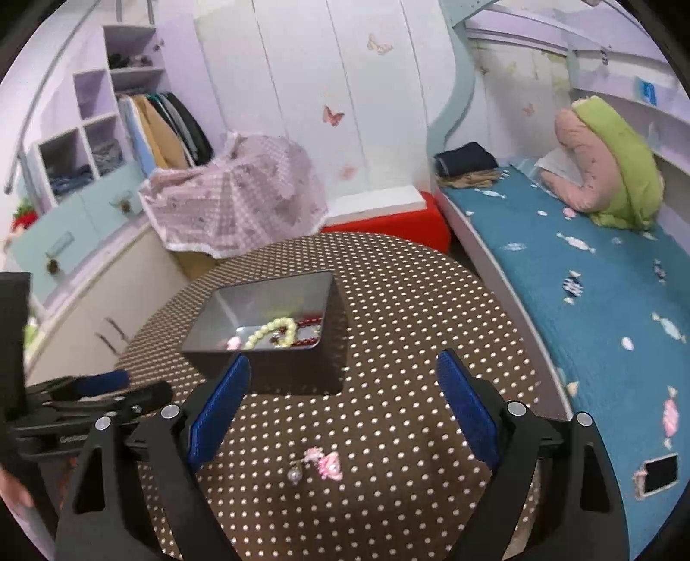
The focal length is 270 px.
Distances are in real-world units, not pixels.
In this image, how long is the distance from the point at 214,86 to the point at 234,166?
35.07 inches

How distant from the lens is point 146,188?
82.1cm

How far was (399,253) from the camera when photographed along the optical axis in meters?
0.36

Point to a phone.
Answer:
(658, 473)

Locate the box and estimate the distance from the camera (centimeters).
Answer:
[293,367], 19.8 centimeters

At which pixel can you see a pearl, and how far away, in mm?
(321,464), 165 mm

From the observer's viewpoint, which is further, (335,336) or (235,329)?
(235,329)

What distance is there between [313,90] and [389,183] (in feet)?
2.34

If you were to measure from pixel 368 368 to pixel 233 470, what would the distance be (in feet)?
0.51

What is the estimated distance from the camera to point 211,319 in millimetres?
265

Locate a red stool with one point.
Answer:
[388, 225]

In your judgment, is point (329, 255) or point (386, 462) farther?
point (329, 255)

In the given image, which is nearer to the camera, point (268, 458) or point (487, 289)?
point (268, 458)

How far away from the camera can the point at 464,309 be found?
257 mm

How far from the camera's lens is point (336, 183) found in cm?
150.8

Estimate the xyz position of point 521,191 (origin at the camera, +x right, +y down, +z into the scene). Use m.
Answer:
(0.900, -0.477, 1.044)

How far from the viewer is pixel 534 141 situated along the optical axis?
3.763 feet

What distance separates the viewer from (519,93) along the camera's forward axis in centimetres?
99.1

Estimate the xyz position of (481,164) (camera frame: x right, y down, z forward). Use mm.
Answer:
(713, -619, 1110)

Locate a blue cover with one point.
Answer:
[582, 281]

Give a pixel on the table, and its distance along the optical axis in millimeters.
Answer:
(410,302), 287 millimeters

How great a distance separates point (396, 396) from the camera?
0.20m

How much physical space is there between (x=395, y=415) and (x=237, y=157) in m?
1.50
